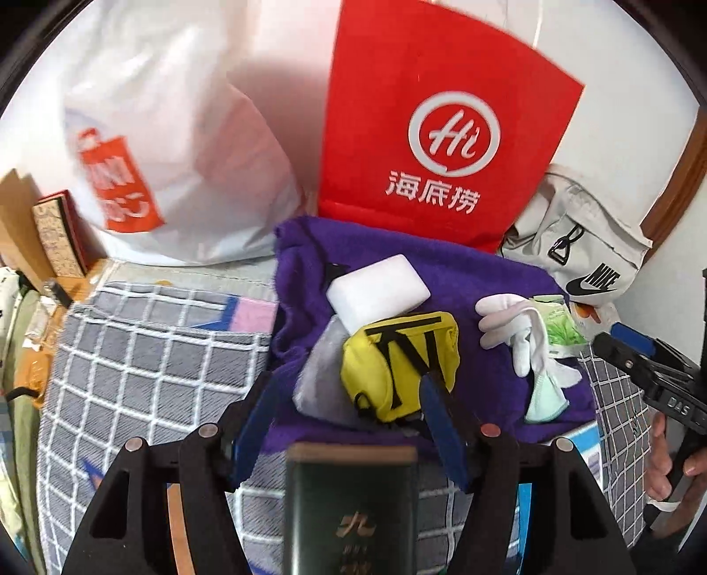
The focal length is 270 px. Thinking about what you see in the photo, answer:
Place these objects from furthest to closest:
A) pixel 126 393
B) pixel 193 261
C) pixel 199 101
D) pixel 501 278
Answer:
pixel 501 278 > pixel 193 261 > pixel 126 393 > pixel 199 101

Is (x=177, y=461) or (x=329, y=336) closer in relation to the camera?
(x=177, y=461)

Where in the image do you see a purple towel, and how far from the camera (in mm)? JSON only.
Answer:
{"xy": [477, 283], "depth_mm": 298}

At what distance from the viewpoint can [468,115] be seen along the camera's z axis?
169 millimetres

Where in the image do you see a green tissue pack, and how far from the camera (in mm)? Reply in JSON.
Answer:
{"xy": [559, 325], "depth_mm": 220}

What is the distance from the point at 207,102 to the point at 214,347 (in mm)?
191

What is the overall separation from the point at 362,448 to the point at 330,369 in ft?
0.244

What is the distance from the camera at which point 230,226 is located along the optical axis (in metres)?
0.215

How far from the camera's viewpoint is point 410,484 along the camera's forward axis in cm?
13.0

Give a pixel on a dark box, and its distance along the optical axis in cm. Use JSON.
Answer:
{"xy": [349, 509], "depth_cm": 11.7}

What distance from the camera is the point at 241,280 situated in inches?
10.09

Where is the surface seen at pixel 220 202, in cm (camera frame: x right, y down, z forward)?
(-10.0, -8.2, 18.3)

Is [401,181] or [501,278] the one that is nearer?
[401,181]

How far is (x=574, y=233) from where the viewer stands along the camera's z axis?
0.255 metres

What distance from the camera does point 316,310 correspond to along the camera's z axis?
23.9cm

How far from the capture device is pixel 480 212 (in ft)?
0.833

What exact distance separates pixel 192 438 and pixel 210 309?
0.187 meters

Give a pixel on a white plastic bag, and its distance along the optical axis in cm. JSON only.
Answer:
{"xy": [168, 146], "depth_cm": 11.8}

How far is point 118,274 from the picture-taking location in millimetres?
224

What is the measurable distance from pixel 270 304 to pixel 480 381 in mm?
213

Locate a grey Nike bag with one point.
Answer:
[583,248]

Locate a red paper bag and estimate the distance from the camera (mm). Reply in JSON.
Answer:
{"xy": [442, 133], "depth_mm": 187}

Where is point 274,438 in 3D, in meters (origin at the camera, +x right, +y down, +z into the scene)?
(-0.048, 0.084, 0.156)
